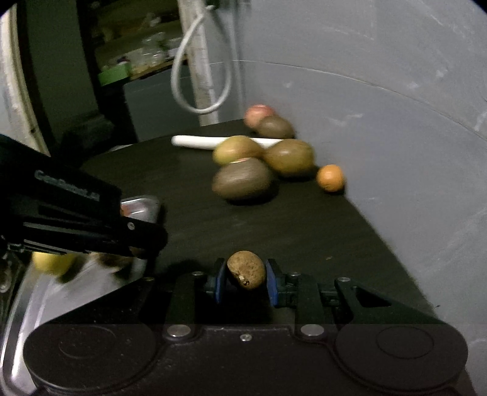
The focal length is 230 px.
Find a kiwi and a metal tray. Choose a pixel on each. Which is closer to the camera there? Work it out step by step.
Kiwi: at (273, 127), depth ~ 36.3 cm
Metal tray: at (66, 297), depth ~ 18.5 cm
Depths: 18.5 < 36.3
Answer: metal tray
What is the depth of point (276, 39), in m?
0.317
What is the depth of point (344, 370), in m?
0.038
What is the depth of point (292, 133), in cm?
37.0
